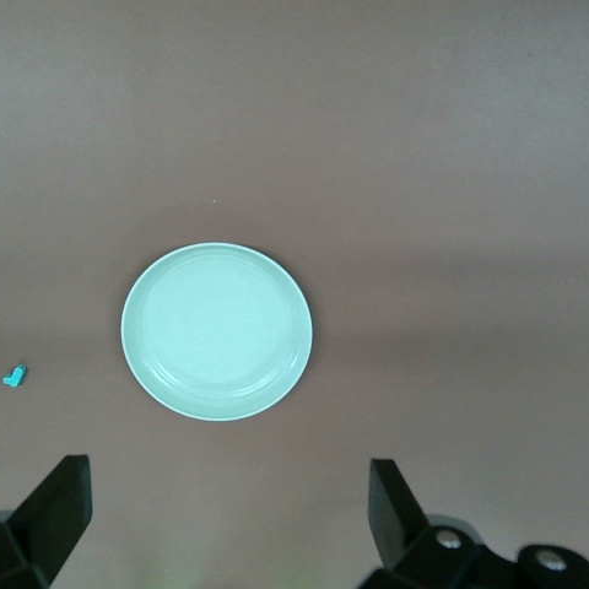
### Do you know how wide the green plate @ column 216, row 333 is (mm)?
199 millimeters.

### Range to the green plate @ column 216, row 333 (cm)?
51.5 centimeters.

